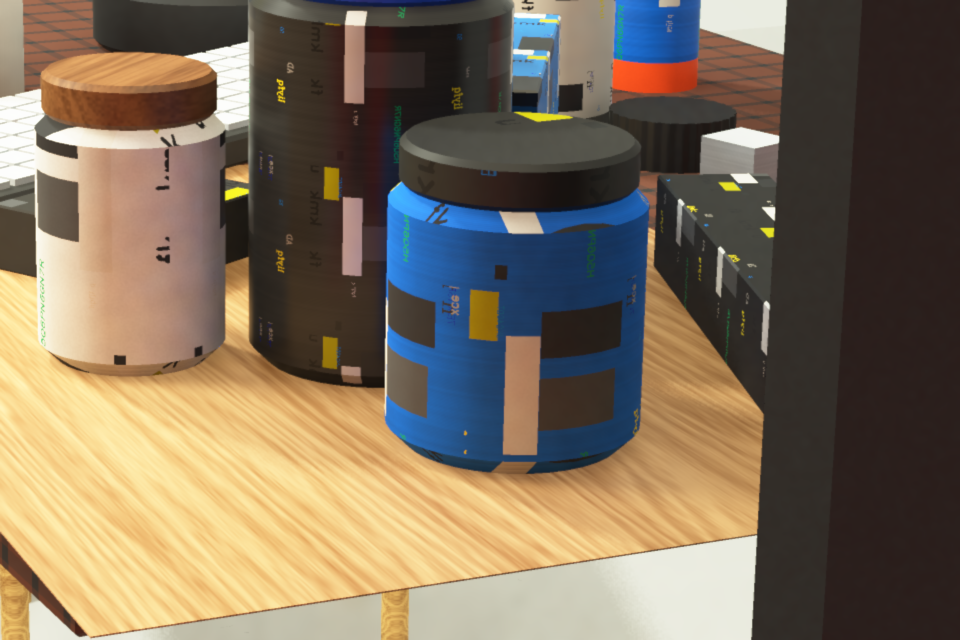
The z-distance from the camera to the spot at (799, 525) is 479 mm.
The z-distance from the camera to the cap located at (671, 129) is 1257 mm.
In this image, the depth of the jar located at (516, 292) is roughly 858 mm.
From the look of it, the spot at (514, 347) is 863 mm from the camera.
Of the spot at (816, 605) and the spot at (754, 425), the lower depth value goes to the spot at (816, 605).
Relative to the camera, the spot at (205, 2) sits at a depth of 1452 mm.
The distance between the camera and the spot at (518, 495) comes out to 863 mm.
